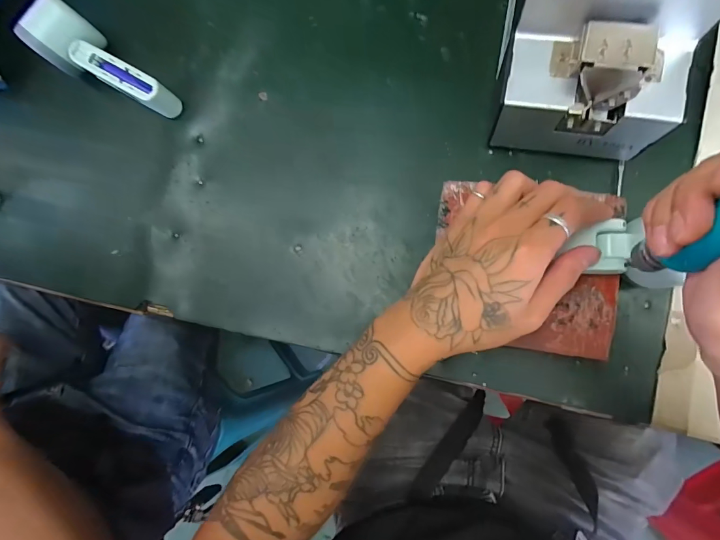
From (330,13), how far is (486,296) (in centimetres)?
33.4

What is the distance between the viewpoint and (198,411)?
0.61 metres

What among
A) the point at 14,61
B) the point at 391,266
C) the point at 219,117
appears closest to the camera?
the point at 391,266

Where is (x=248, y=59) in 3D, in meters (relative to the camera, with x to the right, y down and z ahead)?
(-0.115, -0.220, 0.414)

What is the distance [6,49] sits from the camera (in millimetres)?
456

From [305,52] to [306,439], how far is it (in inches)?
14.47

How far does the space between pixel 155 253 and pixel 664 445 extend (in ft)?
2.00

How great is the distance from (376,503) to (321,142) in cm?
41.5

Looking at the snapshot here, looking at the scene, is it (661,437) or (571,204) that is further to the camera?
(661,437)

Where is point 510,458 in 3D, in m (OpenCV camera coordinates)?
(0.190, 0.236, 0.457)

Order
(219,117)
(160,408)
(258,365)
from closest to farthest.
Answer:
(219,117)
(160,408)
(258,365)

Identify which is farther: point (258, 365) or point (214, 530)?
point (258, 365)

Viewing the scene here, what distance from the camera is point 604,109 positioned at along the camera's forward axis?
0.27 m

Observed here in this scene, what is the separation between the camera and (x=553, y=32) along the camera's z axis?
0.27m

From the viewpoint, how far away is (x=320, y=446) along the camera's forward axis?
27.9 centimetres

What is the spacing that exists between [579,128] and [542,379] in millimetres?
209

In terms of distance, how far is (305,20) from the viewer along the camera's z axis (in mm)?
400

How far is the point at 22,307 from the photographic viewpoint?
0.64m

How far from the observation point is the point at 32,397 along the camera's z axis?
23.19 inches

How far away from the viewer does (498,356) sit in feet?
1.08

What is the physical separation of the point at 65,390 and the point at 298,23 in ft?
1.97

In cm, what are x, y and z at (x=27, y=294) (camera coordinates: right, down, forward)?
(-53.5, 4.2, 65.1)

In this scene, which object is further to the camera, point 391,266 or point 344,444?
point 391,266
